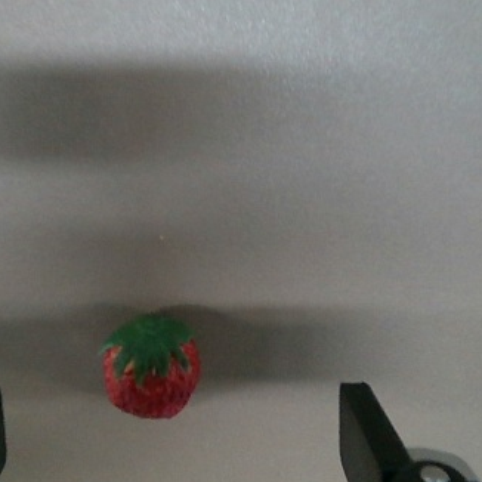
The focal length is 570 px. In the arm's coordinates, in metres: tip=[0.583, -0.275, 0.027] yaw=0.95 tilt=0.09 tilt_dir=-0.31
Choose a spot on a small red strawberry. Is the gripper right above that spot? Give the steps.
Small red strawberry: pixel (150, 357)
Where the gripper would land: (174, 371)
Error right in the image ≈ -0.007 m
Error up in the image ≈ 0.005 m
Image right, in the arm's axes = (cos(yaw), sin(yaw)) = (cos(0.95), sin(0.95)) = (0.582, 0.813)
Image up, in the arm's axes = (-sin(yaw), cos(yaw)) = (-0.813, 0.582)
Move = error right * image right + error up * image up = -0.007 * (0.582, 0.813) + 0.005 * (-0.813, 0.582) = (-0.008, -0.003) m
Target = tip + move = (0.583, -0.275) + (-0.008, -0.003) = (0.575, -0.278) m
Distance to move = sqrt((-0.008)^2 + (-0.003)^2) = 0.009 m
Lined up (within 0.02 m)? 0.009 < 0.02, so yes
